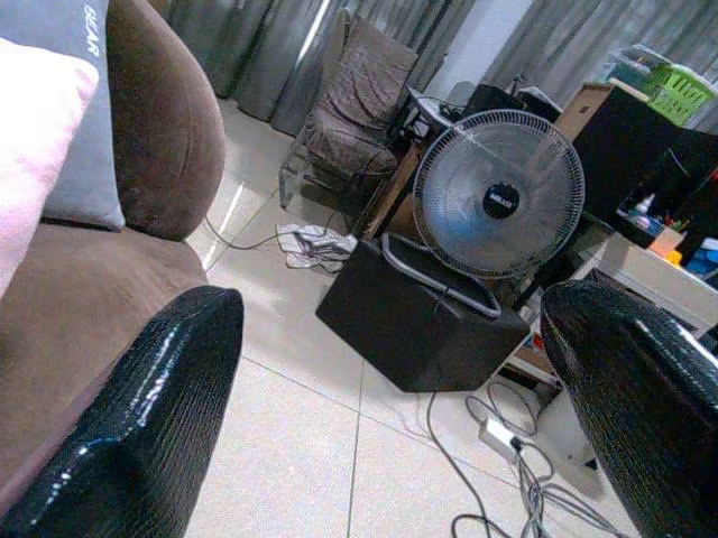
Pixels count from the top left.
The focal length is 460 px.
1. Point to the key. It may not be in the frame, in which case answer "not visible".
not visible
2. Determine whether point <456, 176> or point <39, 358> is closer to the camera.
Point <39, 358>
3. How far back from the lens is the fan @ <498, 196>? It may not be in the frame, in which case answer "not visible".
About 1.23 metres
